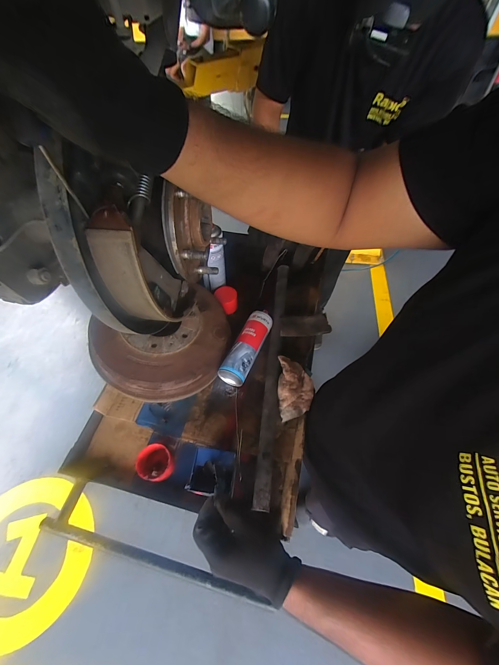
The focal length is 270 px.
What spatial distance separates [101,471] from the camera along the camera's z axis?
0.53m

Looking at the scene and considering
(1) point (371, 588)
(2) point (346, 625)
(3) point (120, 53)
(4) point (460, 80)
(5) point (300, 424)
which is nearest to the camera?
(3) point (120, 53)

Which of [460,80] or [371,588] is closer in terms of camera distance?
[371,588]

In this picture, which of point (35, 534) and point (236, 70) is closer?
point (236, 70)

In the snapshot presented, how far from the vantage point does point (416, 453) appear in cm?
22.2

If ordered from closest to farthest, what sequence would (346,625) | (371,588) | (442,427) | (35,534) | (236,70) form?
(442,427) < (346,625) < (371,588) < (236,70) < (35,534)

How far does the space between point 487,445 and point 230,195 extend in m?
0.27

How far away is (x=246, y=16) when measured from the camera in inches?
26.00

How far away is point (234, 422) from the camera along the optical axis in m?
0.59

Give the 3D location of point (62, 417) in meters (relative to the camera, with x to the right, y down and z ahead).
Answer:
(-1.157, 0.533, 1.579)

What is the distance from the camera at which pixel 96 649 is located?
98.1 centimetres

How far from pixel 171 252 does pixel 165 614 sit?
58.40 inches

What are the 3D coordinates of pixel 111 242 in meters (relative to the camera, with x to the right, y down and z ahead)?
(-0.143, -0.091, 0.278)

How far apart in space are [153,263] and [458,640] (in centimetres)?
54.2

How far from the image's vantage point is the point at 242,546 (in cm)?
32.6

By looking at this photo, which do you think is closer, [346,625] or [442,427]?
[442,427]

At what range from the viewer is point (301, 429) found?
1.772 ft

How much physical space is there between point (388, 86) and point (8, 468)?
7.571 ft

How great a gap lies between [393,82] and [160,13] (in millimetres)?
603

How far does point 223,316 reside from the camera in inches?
26.56

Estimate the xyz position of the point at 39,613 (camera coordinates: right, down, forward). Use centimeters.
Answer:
(-93.2, 125.3, 107.3)

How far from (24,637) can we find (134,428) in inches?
54.19

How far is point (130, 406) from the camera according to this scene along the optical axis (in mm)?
615
